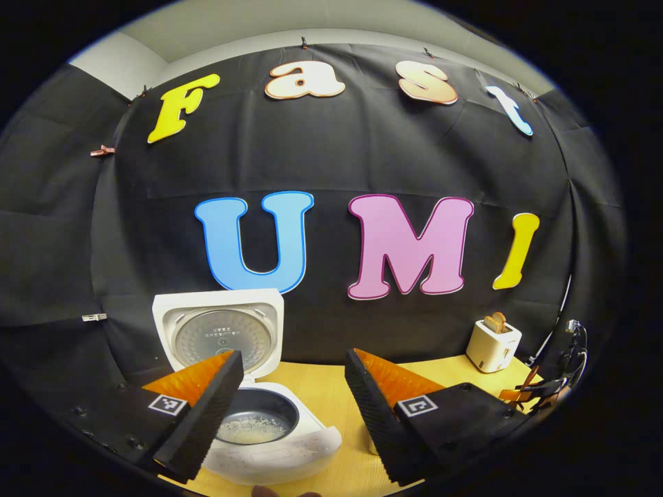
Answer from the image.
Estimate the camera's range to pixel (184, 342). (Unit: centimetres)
Close to 29.9 centimetres.
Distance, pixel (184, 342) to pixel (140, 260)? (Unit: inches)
Roughly 19.9 inches in a straight line.
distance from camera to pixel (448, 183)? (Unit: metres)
The camera is 0.492 metres from pixel (448, 183).
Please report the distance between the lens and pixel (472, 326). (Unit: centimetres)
62.1 centimetres from the camera.
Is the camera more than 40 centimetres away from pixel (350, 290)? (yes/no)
Yes.
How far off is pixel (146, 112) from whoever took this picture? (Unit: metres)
The depth is 0.473 metres.
